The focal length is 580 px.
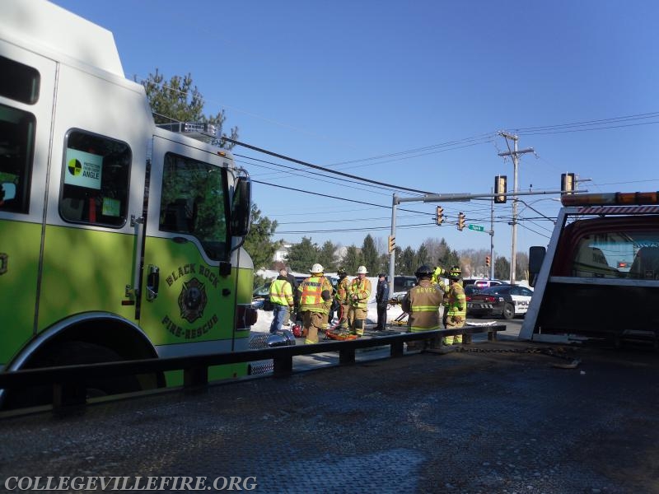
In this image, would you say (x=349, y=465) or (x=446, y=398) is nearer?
(x=349, y=465)

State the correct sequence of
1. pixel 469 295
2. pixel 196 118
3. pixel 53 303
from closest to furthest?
pixel 53 303 < pixel 196 118 < pixel 469 295

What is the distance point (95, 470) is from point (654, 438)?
3.16m

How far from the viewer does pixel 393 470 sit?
280 centimetres

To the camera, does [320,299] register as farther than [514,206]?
No

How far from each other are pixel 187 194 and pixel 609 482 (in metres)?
3.55

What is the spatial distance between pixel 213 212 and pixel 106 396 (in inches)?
73.6

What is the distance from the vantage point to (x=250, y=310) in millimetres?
5352

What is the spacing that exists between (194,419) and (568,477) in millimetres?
2051

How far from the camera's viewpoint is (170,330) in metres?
4.45

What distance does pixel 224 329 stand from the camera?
501cm

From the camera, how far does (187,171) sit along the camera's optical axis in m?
4.77

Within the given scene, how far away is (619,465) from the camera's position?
2998mm

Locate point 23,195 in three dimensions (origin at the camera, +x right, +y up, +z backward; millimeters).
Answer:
(-1834, 309, -3467)

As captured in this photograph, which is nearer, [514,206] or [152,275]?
[152,275]

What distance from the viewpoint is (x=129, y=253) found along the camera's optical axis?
4.14 m

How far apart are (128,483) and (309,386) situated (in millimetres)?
2222

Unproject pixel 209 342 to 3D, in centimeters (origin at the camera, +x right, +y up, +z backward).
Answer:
(-100, -80, -484)

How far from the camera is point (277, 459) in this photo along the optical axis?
2854 millimetres

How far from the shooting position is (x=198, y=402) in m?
3.82

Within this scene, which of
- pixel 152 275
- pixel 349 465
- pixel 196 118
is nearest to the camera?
pixel 349 465

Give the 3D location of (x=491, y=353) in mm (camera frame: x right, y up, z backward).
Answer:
(1875, -1235, -6699)

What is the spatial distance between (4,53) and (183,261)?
6.21ft
